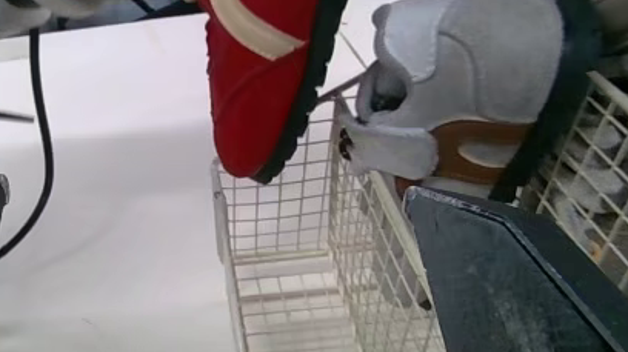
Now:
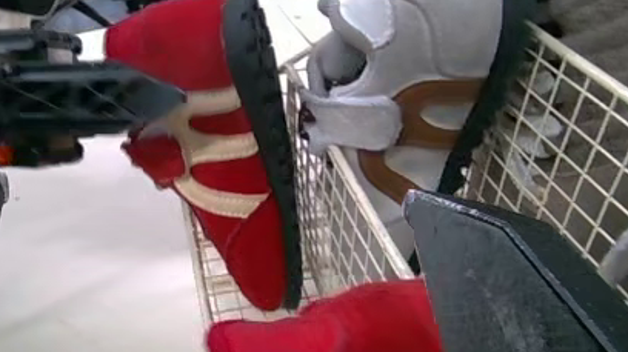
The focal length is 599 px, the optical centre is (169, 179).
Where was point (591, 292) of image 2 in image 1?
on the gripper
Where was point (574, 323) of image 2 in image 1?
on the gripper
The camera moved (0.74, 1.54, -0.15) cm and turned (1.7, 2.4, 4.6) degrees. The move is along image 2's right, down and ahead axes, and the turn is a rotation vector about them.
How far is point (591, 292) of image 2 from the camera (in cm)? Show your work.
Same point in image 1: it moves with the camera, so can't triangulate
Depth by eye ≈ 6.6 cm
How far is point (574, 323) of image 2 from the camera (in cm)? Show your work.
Same point in image 1: it moves with the camera, so can't triangulate
Depth by eye ≈ 6.3 cm
